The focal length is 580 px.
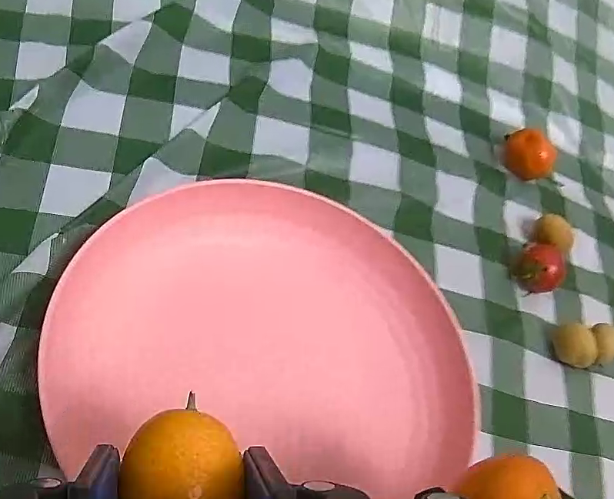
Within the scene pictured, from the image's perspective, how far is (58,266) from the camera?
239 mm

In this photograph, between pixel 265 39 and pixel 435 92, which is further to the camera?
pixel 435 92

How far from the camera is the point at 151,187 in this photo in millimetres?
284

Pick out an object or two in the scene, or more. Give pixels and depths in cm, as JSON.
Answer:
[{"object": "yellow-orange citrus", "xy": [182, 484], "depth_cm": 11.8}]

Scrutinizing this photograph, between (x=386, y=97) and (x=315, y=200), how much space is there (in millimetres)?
151

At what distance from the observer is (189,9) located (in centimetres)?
36.0

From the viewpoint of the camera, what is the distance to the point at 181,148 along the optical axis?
30.7cm

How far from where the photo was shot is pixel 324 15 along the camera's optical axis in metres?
0.424

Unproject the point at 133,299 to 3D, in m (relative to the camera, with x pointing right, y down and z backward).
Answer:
(-0.076, 0.021, -0.243)

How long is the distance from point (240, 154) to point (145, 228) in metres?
0.089

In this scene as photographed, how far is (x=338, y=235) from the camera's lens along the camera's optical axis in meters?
0.294

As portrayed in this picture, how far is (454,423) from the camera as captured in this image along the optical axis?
0.835ft

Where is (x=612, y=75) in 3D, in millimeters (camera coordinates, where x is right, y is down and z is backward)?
(304, -173, -482)

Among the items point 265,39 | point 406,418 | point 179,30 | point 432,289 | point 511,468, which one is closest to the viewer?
point 511,468

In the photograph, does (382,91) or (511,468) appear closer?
(511,468)

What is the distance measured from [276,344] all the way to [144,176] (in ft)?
0.361

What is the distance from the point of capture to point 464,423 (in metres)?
0.253

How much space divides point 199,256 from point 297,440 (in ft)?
0.320
